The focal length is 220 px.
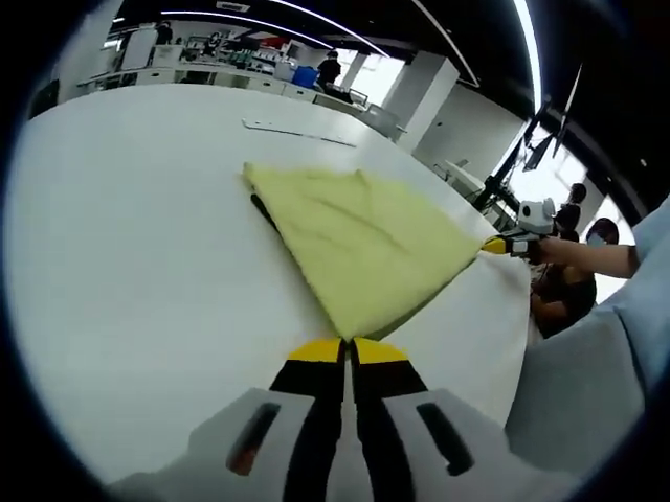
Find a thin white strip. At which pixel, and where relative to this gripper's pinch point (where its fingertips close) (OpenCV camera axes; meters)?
(299, 134), offset (-0.094, -0.282, 0.293)

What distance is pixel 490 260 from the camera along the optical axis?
38.3 centimetres

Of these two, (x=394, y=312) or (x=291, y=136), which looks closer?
(x=394, y=312)

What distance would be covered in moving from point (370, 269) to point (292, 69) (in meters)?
2.864

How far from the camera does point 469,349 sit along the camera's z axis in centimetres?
17.4

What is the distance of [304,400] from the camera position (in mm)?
58

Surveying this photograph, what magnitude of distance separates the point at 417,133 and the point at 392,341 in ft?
15.777

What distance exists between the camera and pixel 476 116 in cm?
368.4

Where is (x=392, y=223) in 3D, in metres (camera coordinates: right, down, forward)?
(0.059, -0.027, 0.280)

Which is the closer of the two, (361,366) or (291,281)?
(361,366)

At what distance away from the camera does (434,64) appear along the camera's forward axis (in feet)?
9.810

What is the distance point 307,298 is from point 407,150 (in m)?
4.832

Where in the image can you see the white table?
(137, 241)

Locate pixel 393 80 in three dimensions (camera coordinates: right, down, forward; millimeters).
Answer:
(1179, -4112, 4309)

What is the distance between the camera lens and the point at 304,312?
5.44 inches

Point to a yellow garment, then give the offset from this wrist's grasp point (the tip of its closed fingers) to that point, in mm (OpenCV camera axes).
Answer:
(361, 247), offset (17, -48, 79)

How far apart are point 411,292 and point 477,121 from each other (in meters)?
5.311

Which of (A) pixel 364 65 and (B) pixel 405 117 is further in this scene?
(A) pixel 364 65

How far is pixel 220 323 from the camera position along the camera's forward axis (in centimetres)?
10.5

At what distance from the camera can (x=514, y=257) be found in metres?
0.532
